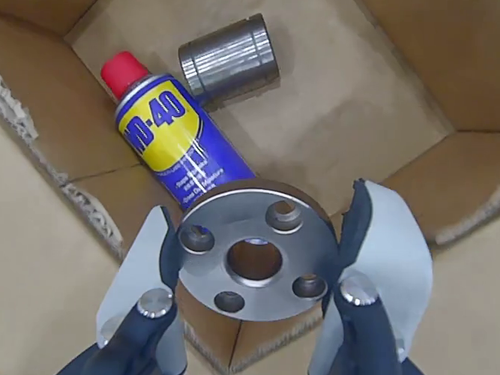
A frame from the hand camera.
is the short metal cylinder thinner than 10 cm across
Yes

